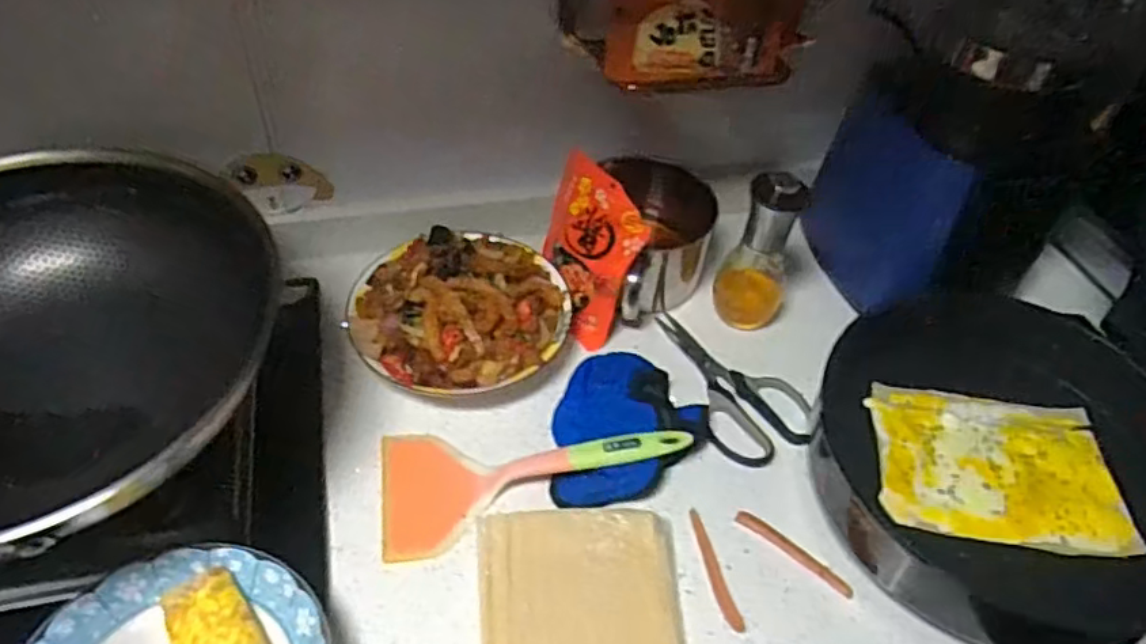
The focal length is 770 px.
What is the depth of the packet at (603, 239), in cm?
71.7
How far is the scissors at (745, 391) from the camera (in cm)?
71.5
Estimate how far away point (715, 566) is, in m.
0.589
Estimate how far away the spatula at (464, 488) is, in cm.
62.0
